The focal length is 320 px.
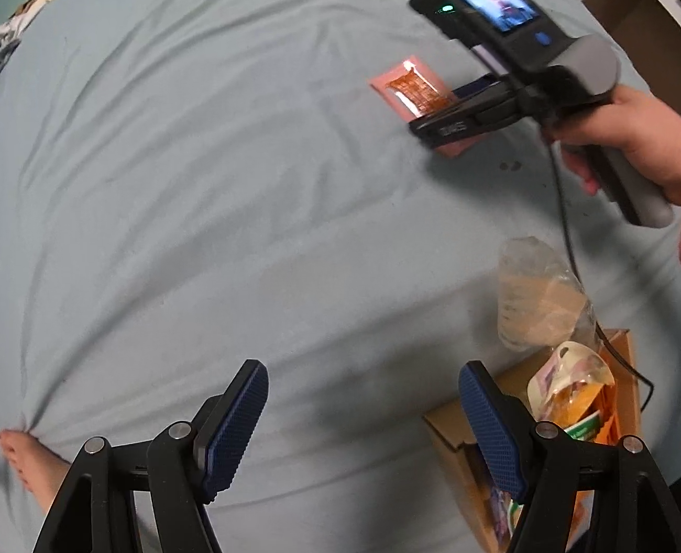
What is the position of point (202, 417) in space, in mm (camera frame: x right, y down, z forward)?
(-43, 42, 86)

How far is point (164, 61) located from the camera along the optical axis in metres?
0.259

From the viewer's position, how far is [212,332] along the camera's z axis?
232mm

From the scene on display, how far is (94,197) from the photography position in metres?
0.240

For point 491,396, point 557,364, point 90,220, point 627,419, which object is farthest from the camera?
point 90,220

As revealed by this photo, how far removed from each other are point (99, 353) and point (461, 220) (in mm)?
336

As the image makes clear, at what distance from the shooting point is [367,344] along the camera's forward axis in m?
0.235

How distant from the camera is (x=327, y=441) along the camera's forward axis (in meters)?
0.225

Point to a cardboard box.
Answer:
(473, 445)

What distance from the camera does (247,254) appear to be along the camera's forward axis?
0.240 meters

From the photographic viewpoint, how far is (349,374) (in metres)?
0.232

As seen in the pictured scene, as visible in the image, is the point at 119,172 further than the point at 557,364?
Yes

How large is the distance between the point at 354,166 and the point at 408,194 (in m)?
0.049

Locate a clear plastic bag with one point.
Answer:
(536, 298)

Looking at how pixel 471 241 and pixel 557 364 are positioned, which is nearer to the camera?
pixel 557 364

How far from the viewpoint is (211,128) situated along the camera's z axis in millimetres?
251

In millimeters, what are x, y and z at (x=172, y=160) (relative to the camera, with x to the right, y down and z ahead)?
(-150, -102, 246)

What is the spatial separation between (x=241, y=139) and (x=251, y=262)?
107mm

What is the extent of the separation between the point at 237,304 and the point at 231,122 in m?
0.158
